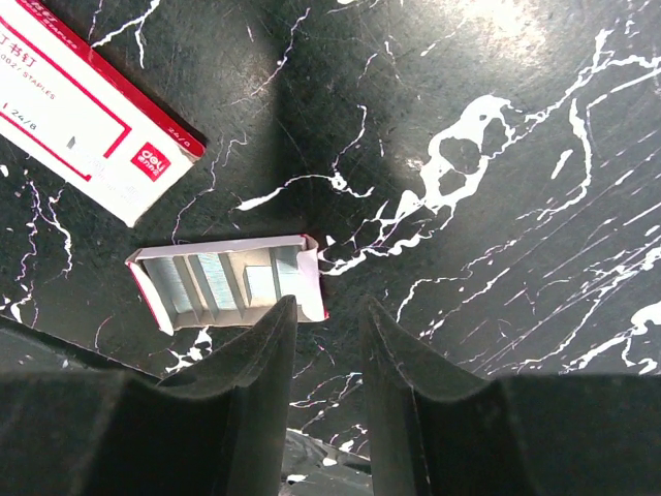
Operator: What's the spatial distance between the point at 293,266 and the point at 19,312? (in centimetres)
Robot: Around 13.4cm
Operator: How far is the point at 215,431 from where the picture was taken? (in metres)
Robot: Around 0.049m
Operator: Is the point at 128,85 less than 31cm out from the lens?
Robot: Yes
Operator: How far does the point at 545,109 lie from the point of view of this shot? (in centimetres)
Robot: Around 12.9cm
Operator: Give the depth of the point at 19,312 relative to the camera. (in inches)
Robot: Around 7.4in
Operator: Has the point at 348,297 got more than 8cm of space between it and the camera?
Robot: Yes
